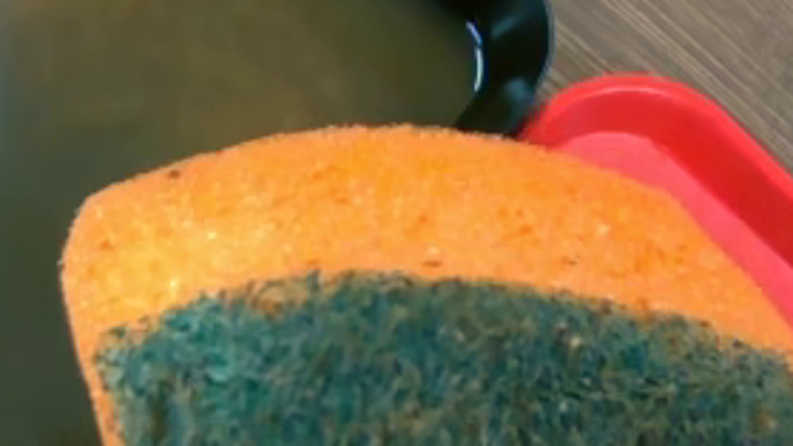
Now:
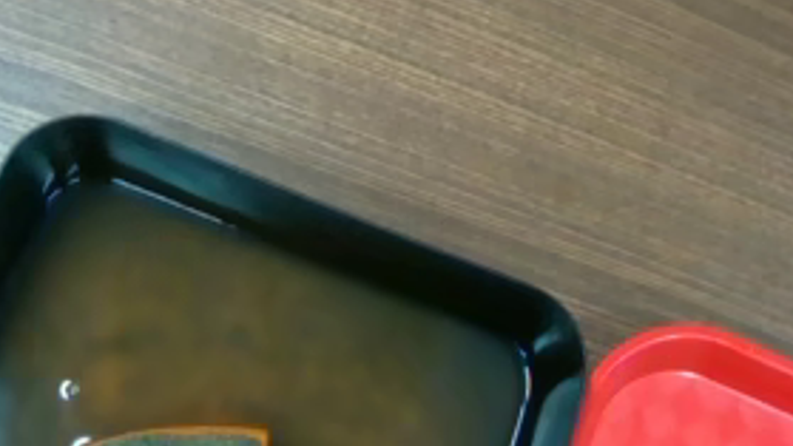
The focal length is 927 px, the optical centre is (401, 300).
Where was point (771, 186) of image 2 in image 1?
out of view
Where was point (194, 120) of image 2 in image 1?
out of view
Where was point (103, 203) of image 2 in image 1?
out of view
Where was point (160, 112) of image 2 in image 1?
out of view
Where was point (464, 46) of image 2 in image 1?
out of view
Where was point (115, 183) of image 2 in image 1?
out of view
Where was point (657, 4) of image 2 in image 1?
out of view
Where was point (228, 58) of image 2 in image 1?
out of view
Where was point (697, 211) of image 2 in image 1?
out of view
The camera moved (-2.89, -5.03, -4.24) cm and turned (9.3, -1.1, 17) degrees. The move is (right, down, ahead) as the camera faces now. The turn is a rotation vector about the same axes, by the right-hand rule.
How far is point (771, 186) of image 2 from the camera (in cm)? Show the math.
Match in image 1: out of view, so can't triangulate
Estimated depth ~ 36.9 cm
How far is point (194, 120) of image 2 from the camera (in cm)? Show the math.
Match in image 1: out of view, so can't triangulate
Estimated depth ~ 32.6 cm
